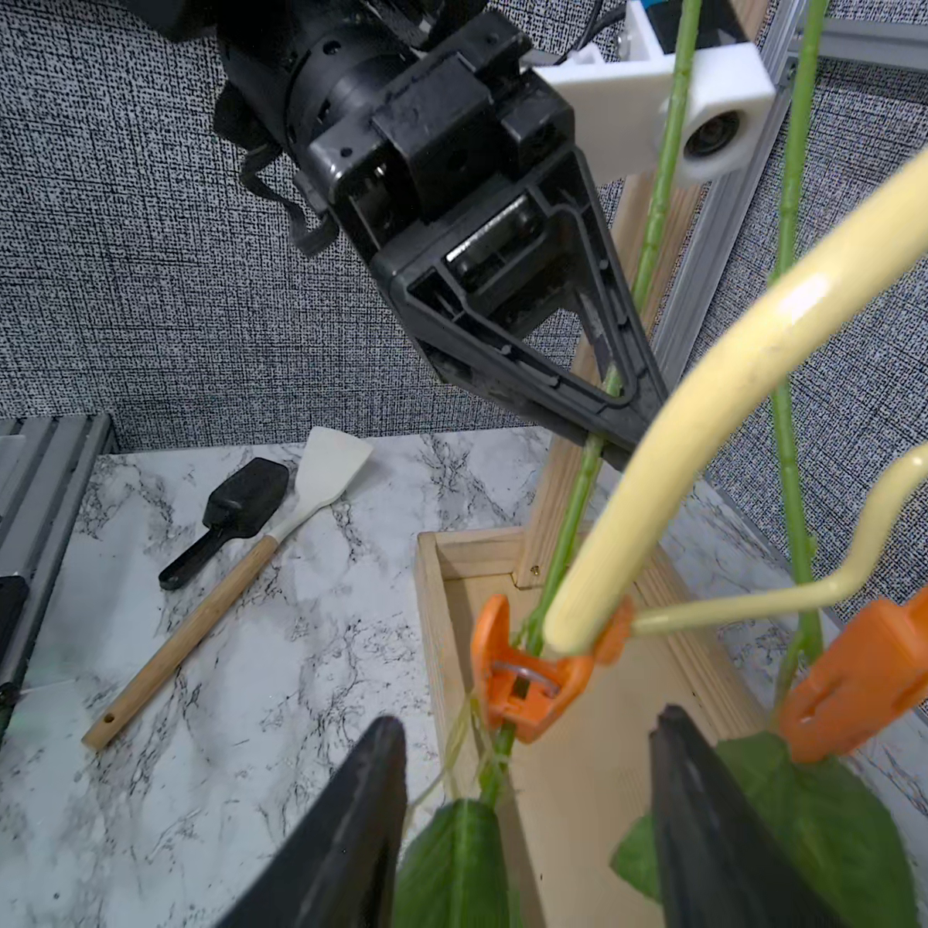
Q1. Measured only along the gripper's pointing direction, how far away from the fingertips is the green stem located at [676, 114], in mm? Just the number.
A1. 123

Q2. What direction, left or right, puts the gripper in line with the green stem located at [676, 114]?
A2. right

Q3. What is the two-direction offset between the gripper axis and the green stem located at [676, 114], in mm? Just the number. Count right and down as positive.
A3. 45, -103

